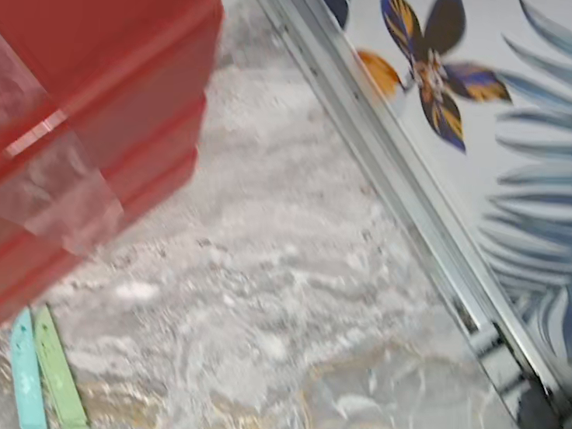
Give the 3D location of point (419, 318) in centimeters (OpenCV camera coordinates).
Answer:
(9.7, 7.7, 44.2)

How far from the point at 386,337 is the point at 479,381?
0.241ft

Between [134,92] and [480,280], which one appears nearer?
[134,92]

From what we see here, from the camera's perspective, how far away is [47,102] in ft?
0.61

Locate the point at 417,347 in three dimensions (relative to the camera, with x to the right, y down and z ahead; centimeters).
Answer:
(9.5, 9.6, 43.6)

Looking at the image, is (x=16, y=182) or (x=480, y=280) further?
(x=480, y=280)

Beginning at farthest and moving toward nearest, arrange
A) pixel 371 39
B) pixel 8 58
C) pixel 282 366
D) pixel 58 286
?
pixel 371 39 → pixel 282 366 → pixel 58 286 → pixel 8 58

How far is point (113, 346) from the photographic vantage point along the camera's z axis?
1.237ft

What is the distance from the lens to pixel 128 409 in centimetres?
36.9

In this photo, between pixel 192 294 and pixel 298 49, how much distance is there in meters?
0.22

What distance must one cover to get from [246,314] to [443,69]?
0.21 meters

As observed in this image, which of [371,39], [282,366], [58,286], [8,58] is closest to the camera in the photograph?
[8,58]

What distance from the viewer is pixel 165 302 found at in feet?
1.30

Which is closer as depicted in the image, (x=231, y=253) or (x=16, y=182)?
(x=16, y=182)

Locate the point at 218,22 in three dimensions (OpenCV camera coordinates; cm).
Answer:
(-3.0, -7.5, 22.3)

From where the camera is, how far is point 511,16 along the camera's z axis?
0.33 metres

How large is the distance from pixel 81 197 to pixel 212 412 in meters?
0.20

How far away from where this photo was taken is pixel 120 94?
0.663ft

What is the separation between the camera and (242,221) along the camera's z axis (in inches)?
16.76

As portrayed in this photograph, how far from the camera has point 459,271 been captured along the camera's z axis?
457 millimetres

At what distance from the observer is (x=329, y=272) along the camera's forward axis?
432mm

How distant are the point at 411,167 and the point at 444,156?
32 mm

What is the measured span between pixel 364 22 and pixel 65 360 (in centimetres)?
33.8
